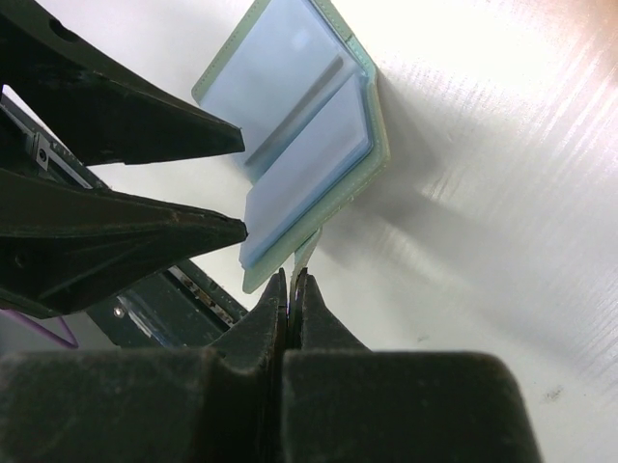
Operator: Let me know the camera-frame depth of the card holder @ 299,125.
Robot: 8.3 inches.
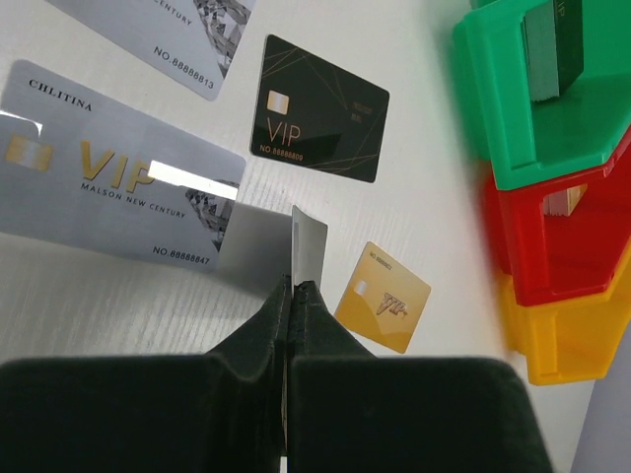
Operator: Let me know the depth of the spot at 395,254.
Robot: 10.0 inches.
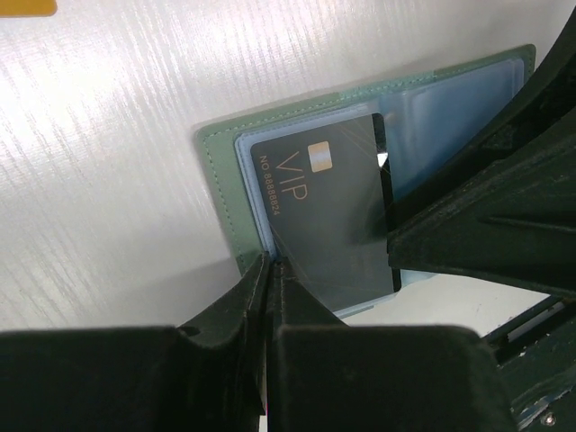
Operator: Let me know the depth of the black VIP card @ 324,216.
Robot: 5.9 inches.
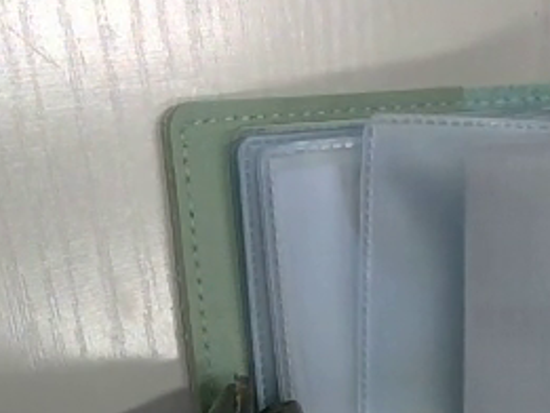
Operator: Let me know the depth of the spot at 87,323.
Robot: 5.3 inches.
